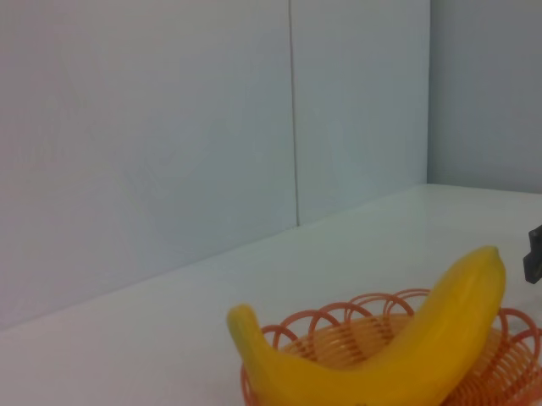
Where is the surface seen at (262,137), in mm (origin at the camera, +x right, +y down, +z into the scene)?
(-4, -81, 614)

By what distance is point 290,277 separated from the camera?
520mm

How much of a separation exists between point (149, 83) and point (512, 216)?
1.642 ft

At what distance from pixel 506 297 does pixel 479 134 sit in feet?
1.576

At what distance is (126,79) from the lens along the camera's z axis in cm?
47.7

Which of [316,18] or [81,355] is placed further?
[316,18]

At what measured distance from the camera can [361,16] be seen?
720 mm

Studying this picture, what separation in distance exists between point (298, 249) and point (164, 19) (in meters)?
0.286

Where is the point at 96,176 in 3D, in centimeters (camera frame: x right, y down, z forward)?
(-15.3, -2.6, 47.0)

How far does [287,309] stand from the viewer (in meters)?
0.445

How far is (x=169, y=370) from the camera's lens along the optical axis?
14.22 inches

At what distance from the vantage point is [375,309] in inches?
16.93

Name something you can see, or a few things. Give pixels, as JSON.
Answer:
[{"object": "banana", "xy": [398, 356]}, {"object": "basket", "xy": [339, 325]}]

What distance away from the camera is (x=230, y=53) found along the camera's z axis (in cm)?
56.1

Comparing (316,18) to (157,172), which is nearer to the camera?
(157,172)

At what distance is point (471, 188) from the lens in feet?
2.871

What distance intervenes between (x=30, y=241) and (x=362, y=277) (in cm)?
30.5

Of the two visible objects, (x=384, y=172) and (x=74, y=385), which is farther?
(x=384, y=172)
